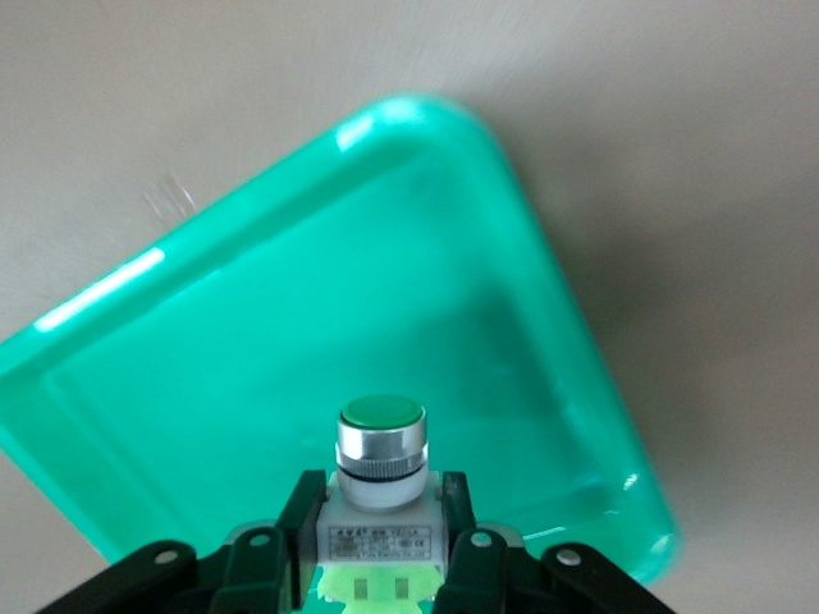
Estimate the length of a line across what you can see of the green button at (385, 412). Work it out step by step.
Actual size ≈ 2.5 cm
Endpoints: (342, 412), (422, 412)
Size in pixels = 422 - 342 = 80 px
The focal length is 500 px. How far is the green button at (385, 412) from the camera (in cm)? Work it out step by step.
Depth = focal length * actual size / size in pixels = 500 * 2.5 / 80 = 15.6 cm
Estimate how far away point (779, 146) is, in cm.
18.1
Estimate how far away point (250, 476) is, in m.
0.30
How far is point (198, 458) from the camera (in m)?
0.30
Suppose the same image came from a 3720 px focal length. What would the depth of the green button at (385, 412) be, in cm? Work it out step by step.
Depth = focal length * actual size / size in pixels = 3720 * 2.5 / 80 = 116.2 cm
